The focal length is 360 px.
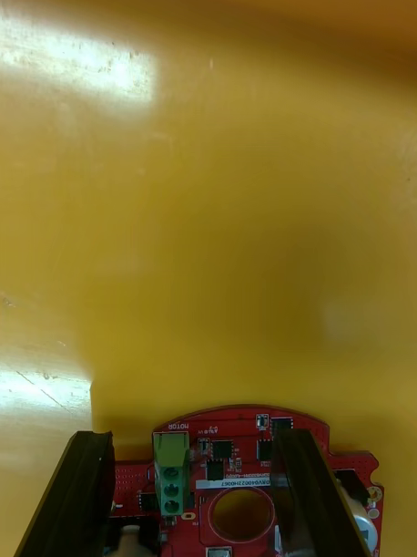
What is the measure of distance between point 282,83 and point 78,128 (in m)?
0.048

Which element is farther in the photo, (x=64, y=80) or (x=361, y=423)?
(x=361, y=423)

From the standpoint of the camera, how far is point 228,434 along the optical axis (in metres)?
0.109

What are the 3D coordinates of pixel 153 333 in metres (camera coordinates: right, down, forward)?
(-0.015, 0.015, 0.099)

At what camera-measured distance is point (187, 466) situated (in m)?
0.103

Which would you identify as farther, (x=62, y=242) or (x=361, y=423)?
(x=361, y=423)

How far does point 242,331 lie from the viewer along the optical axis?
101mm

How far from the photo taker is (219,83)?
3.12 inches

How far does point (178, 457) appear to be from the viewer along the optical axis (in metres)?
0.100

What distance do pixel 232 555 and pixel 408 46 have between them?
0.494 ft

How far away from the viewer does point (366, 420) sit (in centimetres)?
11.4

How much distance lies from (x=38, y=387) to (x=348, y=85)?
0.113m

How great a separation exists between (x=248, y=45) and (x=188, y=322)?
0.068 metres

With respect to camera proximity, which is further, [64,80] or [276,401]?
[276,401]

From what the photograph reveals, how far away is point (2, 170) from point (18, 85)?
0.064 feet

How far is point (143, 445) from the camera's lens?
0.365 feet

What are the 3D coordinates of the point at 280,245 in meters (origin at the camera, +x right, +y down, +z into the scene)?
(0.019, -0.008, 0.093)

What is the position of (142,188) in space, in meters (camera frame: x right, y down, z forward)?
(-0.016, -0.022, 0.086)

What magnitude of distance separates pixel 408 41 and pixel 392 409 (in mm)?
101

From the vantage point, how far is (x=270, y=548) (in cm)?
11.6

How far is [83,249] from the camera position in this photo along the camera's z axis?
9.0 centimetres
